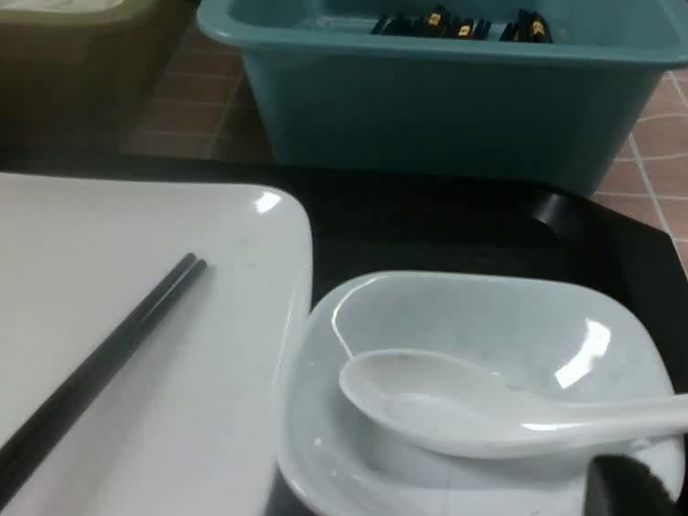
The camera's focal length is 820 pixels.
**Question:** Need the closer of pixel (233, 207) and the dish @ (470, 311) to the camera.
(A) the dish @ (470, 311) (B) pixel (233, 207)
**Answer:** (A)

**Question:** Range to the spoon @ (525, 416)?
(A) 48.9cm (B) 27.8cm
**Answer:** (B)

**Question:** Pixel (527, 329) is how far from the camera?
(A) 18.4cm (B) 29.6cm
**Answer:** (B)

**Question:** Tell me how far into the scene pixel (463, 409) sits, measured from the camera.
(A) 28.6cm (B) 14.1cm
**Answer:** (A)

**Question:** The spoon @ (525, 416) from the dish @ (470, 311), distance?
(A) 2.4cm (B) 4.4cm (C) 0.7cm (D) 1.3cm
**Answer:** (B)

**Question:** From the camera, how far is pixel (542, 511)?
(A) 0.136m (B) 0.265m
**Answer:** (B)

